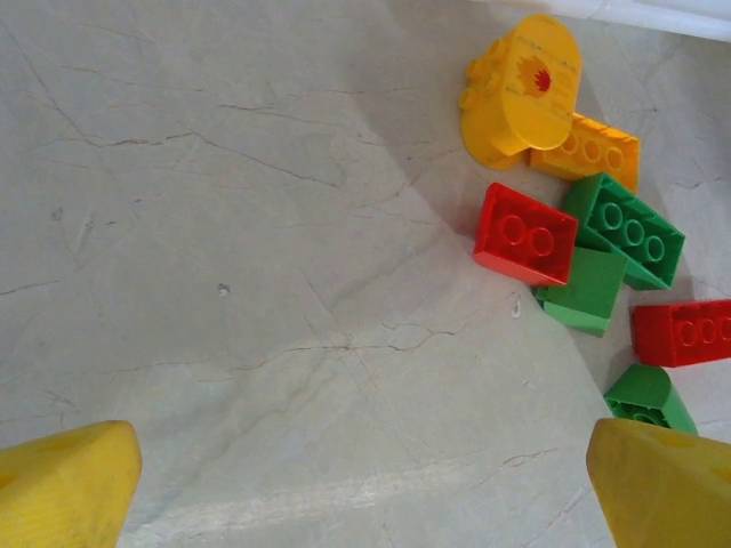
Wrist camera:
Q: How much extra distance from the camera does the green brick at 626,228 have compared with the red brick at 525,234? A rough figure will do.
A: ~3cm.
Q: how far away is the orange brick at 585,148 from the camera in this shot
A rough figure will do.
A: ~23cm.
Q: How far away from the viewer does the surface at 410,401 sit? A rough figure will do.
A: ~19cm.
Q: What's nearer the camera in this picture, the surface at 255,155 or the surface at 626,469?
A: The surface at 626,469.
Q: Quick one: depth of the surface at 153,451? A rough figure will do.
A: ~16cm.
